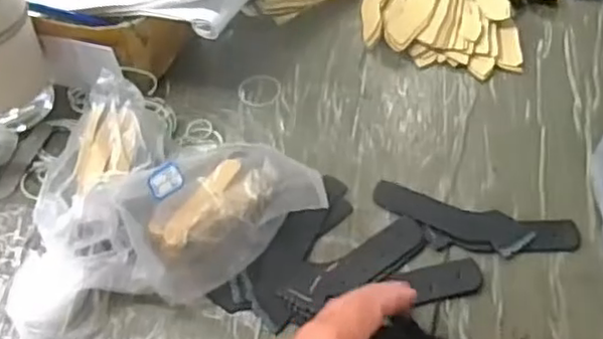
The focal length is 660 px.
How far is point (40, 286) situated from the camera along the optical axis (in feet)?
1.59

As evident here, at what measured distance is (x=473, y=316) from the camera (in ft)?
1.66

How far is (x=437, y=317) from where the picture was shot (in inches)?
19.83

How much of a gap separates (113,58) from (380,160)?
0.837 feet

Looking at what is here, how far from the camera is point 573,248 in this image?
53.6 cm

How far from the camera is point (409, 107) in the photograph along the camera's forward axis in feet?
2.05

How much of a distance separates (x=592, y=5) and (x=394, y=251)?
1.206ft

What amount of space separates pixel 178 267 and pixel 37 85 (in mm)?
233

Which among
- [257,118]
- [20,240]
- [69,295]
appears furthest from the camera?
[257,118]

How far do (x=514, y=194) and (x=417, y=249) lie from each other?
0.328ft

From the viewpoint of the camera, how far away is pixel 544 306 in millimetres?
512

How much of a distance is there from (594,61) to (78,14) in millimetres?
499

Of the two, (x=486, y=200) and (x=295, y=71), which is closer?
(x=486, y=200)

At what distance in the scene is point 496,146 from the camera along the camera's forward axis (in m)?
0.60

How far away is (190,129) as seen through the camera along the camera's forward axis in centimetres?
60.3

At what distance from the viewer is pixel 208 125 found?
608 millimetres

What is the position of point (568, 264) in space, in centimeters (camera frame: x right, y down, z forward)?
(19.7, 6.7, 52.9)

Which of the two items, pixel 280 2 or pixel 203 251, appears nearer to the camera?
pixel 203 251

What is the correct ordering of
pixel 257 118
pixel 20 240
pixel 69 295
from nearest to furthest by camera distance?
pixel 69 295 → pixel 20 240 → pixel 257 118

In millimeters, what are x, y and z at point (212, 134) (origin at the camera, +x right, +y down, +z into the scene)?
(-82, -33, 602)

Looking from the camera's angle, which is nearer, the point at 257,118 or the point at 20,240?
the point at 20,240

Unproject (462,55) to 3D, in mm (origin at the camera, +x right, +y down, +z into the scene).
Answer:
(156, -113, 654)

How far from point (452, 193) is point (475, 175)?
0.03 meters
